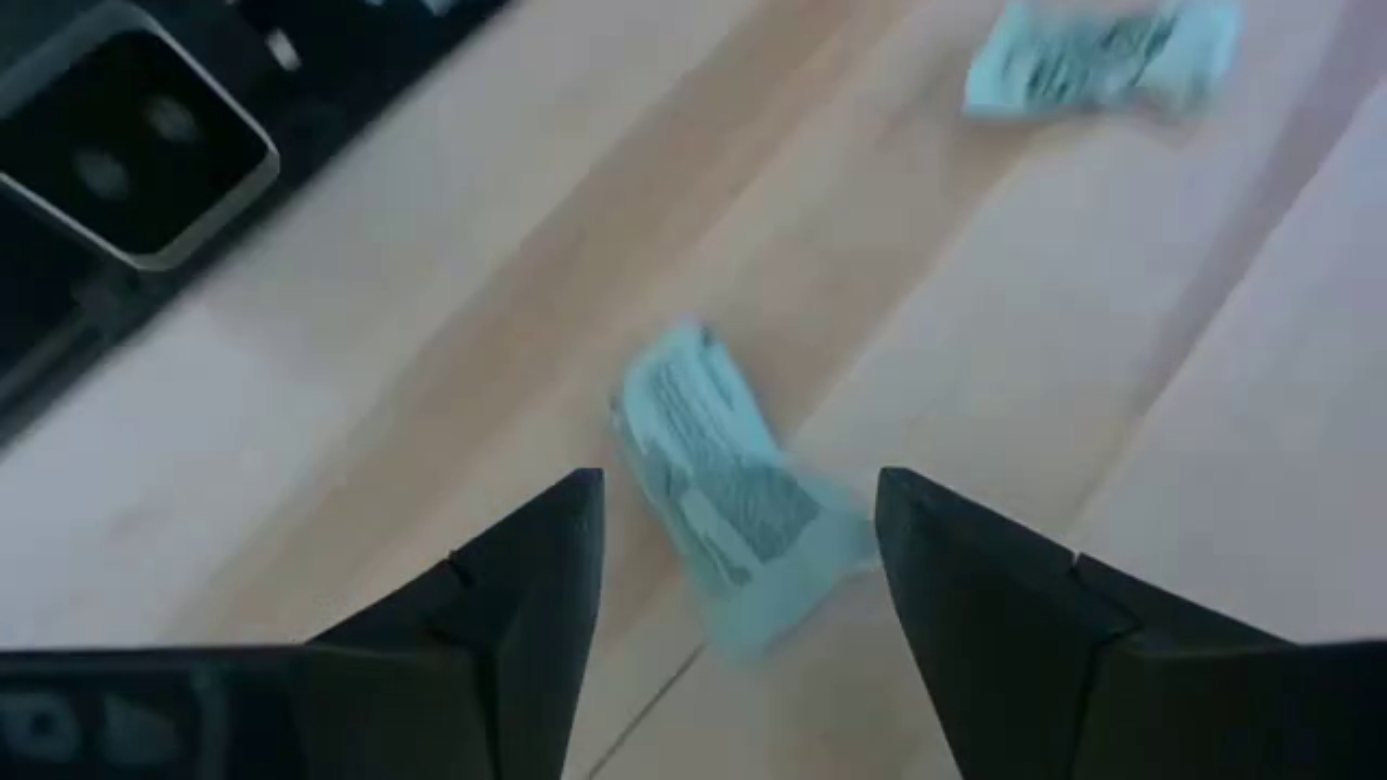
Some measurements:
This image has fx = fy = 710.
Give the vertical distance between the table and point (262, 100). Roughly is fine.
roughly 2 cm
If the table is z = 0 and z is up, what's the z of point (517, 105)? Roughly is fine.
roughly 0 cm
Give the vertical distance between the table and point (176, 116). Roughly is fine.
roughly 3 cm
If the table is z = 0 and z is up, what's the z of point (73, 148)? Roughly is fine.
roughly 4 cm
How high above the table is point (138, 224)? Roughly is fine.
roughly 2 cm
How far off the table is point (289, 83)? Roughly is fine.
roughly 2 cm
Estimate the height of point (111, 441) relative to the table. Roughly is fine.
roughly 0 cm
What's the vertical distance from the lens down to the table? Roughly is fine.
roughly 12 cm
